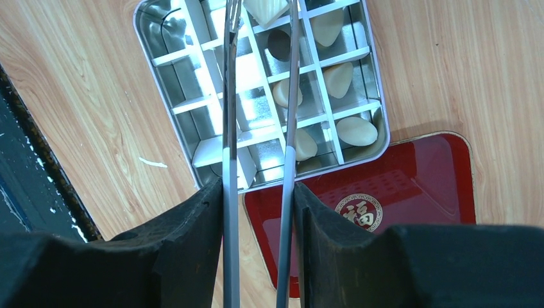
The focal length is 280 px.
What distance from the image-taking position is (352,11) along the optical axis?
25.0 cm

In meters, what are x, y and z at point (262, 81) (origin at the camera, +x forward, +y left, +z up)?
(0.234, 0.006, 0.061)

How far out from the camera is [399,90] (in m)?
0.278

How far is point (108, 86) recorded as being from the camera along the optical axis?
0.971ft

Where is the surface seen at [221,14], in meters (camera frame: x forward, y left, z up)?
(0.267, 0.047, 0.135)

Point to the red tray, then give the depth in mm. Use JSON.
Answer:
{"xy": [417, 173], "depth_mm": 300}

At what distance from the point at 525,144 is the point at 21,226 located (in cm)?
60.0

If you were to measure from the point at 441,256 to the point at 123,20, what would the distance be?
330mm

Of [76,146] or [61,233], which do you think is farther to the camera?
[61,233]

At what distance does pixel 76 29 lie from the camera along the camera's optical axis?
281 mm

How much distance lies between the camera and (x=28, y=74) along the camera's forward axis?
298 millimetres

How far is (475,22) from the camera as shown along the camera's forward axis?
256mm

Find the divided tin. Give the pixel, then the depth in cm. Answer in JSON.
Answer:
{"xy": [192, 80], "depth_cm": 28.4}

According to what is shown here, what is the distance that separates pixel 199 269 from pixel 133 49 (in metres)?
0.266

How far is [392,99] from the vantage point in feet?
0.921

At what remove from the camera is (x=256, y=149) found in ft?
0.982

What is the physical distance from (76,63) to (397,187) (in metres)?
0.374

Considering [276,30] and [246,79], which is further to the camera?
[246,79]

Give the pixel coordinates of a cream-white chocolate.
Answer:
[264,7]

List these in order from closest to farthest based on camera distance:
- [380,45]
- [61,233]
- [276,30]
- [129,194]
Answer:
1. [276,30]
2. [380,45]
3. [129,194]
4. [61,233]
